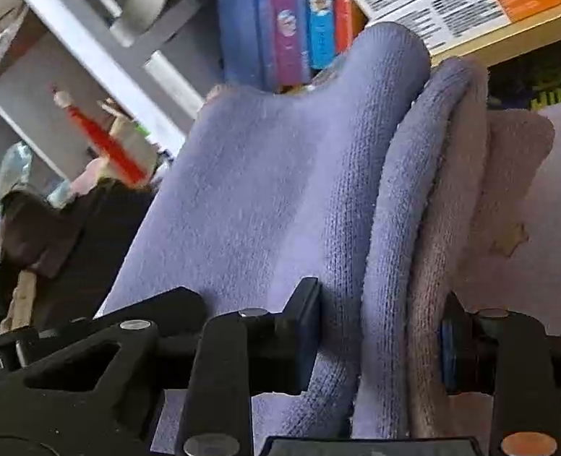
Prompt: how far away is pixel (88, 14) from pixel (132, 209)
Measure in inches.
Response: 11.8 in.

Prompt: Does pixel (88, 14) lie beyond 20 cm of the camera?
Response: Yes.

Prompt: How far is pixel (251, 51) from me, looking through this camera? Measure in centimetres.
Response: 46.3 cm.

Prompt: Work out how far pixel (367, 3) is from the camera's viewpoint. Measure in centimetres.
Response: 31.1 cm.

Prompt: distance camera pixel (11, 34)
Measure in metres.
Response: 0.580 m.

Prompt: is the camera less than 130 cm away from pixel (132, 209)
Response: Yes.

